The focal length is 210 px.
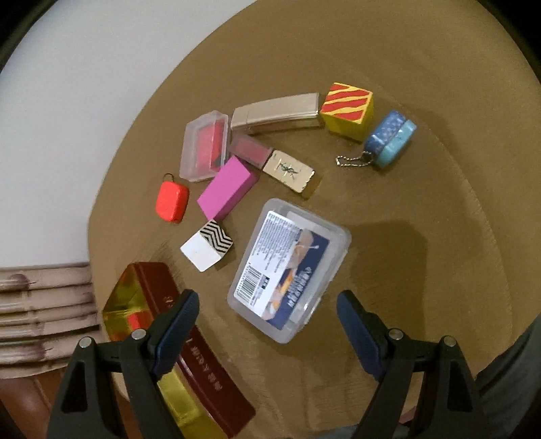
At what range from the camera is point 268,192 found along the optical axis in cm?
21.7

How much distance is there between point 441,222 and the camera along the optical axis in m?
0.135

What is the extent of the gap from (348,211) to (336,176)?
3.4 cm

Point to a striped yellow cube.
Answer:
[348,110]

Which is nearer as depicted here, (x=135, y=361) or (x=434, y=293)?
(x=135, y=361)

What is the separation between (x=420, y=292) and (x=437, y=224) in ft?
0.204

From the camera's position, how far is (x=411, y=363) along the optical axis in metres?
0.049

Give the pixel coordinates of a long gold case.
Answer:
[276, 111]

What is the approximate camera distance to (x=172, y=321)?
0.257ft

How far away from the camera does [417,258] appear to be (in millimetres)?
147

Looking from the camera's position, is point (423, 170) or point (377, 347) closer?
point (377, 347)

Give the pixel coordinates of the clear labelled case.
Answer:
(289, 270)

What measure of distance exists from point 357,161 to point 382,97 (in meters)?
0.075

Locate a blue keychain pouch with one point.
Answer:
(392, 138)

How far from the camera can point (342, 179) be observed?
17.8 centimetres

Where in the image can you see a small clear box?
(205, 147)

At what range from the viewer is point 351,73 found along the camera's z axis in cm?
16.1

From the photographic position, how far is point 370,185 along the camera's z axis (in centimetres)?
16.7

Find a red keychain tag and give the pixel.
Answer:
(171, 199)

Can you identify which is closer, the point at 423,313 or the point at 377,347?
the point at 377,347

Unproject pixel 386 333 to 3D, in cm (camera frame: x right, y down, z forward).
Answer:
(4.9, 4.5, 6.8)

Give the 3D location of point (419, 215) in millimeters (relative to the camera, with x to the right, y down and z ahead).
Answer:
(131, -10, 146)

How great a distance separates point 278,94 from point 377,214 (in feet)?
0.565
